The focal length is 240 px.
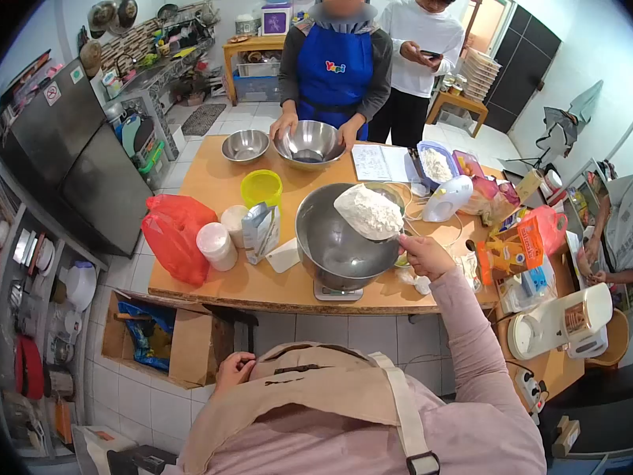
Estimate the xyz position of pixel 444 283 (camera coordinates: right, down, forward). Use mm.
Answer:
(224, 80, 379)

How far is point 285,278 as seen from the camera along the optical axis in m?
0.684

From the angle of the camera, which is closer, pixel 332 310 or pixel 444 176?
pixel 332 310

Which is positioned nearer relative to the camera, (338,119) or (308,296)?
(308,296)

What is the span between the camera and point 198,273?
0.635m

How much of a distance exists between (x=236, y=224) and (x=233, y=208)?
6.5 cm

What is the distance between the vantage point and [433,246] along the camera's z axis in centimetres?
41.1

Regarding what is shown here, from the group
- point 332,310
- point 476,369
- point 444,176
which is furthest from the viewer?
point 444,176

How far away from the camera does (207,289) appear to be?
65.5 centimetres

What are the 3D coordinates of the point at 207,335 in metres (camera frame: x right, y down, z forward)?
(-0.314, 0.273, 0.601)

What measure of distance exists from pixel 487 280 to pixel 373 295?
1.415ft

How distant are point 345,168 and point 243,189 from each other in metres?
0.423

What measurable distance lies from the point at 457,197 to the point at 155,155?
199.0 centimetres

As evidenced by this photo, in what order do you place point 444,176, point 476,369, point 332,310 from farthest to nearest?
point 444,176 → point 332,310 → point 476,369

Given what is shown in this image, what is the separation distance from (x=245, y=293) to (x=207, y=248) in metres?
0.168

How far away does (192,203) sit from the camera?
0.590 meters

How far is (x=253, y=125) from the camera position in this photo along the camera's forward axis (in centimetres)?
215.4

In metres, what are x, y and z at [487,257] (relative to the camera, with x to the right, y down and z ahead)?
(0.600, 0.065, 0.705)

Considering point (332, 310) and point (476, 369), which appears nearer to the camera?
point (476, 369)

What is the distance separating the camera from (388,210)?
0.431m

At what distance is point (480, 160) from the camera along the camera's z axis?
7.603 ft

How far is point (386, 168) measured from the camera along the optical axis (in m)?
0.920

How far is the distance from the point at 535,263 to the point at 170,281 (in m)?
1.157
